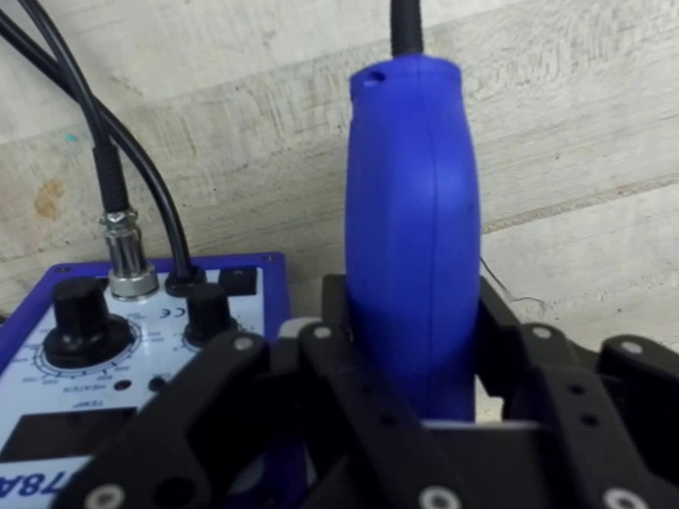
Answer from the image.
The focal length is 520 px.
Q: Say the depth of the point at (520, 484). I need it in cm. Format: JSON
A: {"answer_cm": 8.5}
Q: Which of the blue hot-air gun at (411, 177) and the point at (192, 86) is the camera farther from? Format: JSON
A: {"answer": "point at (192, 86)"}
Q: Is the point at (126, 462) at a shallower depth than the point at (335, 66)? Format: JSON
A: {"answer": true}
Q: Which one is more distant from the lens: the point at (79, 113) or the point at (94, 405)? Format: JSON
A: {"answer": "point at (79, 113)"}
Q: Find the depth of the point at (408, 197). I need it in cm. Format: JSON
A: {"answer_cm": 12.5}
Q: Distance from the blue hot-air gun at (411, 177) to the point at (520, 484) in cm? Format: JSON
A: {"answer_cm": 6.9}
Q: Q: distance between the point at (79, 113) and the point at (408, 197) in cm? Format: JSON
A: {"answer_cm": 14.4}
